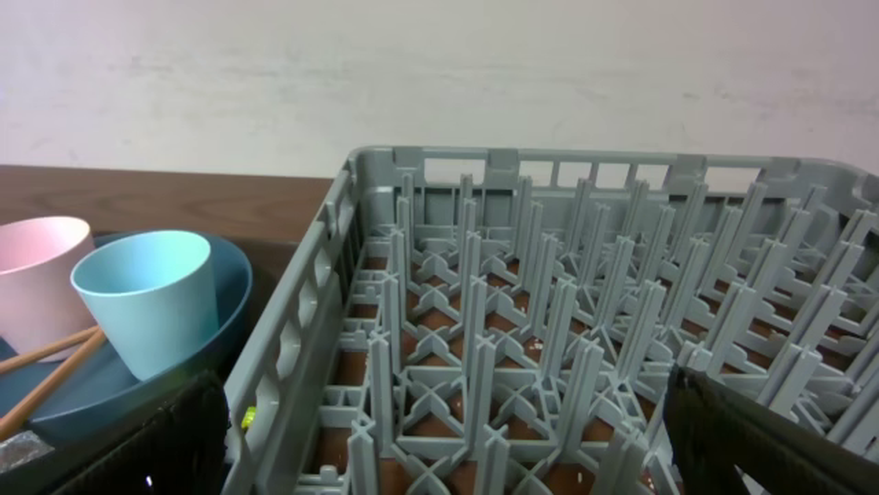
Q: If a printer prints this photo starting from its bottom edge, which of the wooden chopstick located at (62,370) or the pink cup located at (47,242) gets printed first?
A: the wooden chopstick
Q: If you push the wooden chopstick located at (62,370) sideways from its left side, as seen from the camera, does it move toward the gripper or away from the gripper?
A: toward the gripper
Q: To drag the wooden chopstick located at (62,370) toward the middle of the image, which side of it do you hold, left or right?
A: right
